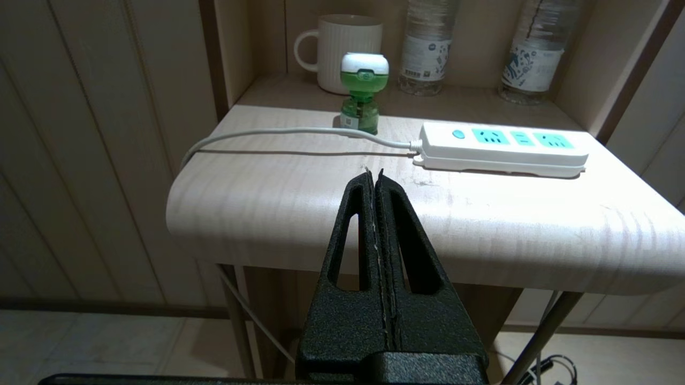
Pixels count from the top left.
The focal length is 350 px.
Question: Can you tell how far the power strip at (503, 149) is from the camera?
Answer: Around 12.2 inches

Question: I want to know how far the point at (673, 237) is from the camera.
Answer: Around 10.6 inches

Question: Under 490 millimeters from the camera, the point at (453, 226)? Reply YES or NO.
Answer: YES

